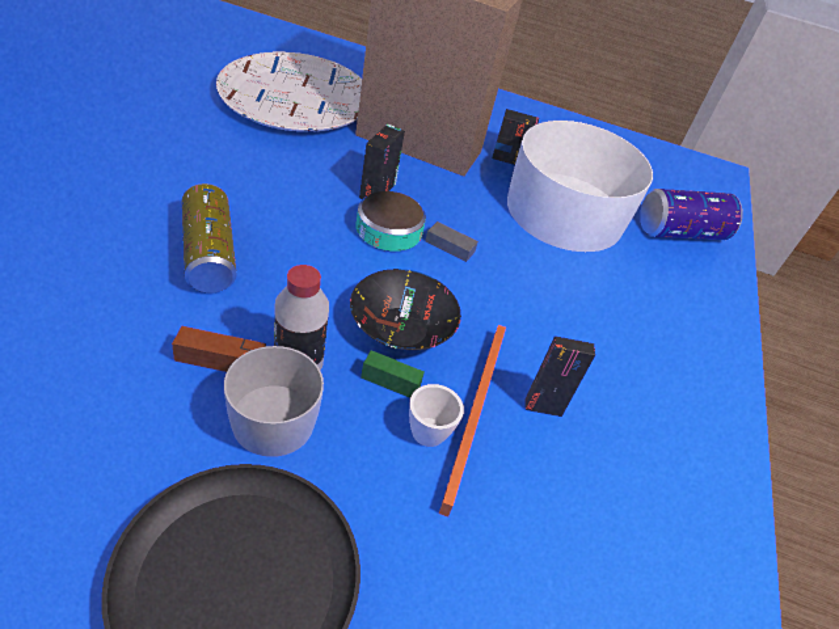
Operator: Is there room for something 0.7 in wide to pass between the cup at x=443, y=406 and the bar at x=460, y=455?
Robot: no
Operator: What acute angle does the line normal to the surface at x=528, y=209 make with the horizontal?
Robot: around 3 degrees
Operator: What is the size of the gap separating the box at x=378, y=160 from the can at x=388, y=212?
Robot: around 0.4 in
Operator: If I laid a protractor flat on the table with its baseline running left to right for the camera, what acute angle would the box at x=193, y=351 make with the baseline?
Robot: around 7 degrees
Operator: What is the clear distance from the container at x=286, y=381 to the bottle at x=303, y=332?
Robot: around 0.4 in
